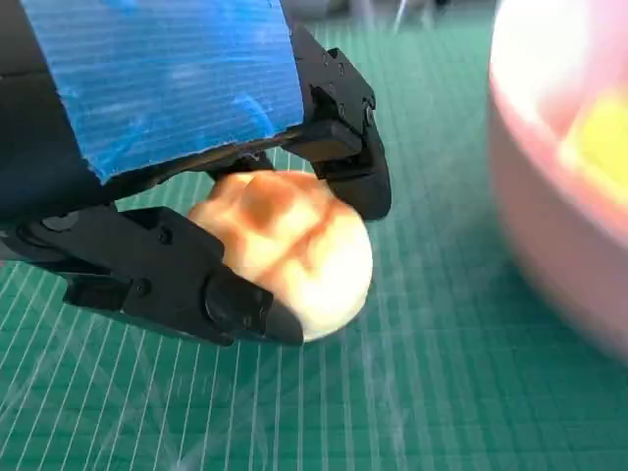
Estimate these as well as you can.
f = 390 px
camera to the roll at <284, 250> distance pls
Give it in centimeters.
13 centimetres.

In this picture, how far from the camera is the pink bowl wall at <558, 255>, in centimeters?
11 centimetres.

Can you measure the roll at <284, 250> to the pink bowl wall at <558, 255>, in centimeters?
8 centimetres.

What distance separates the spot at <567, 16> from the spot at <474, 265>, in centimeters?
12 centimetres.

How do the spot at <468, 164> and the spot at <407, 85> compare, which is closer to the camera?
The spot at <468, 164>.

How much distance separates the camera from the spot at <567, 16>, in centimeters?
16 centimetres.

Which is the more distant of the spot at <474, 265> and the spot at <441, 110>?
The spot at <441, 110>.

